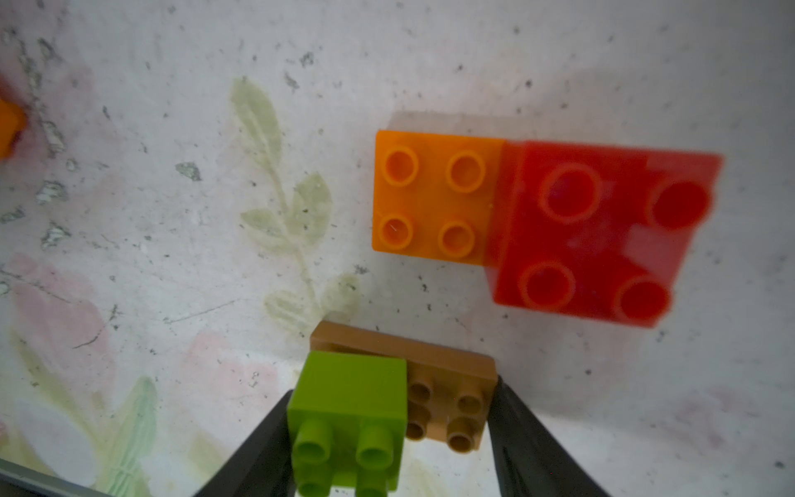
Relative to the jaws, the side-to-side position of the green square brick at (348,400) is 1.3 centimeters to the left.
Relative to where the gripper currently aims, the brown brick at (451,413) lies 1.9 centimeters to the right and 0.2 centimeters down.
The red square brick at (603,232) lies to the gripper's right.
The forward offset of the orange brick at (434,198) from the gripper's fingertips along the tool axis is 0.7 centimeters.
The depth of the green square brick at (348,400) is 7.5 centimeters.
Relative to the camera, the brown brick at (451,413) sits at a depth of 9.4 centimeters.
The red square brick at (603,232) has a depth from the camera of 5.0 centimeters.
The in-plane displacement between the gripper axis and the orange brick at (434,198) amounts to 1.0 centimeters to the right and 6.5 centimeters up.
